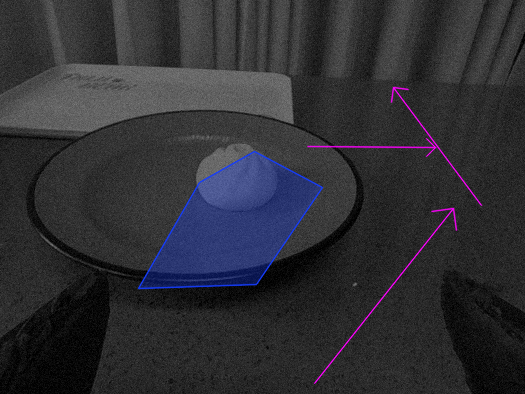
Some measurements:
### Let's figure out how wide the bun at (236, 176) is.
5.4 cm

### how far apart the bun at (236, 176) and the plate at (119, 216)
8.5 cm

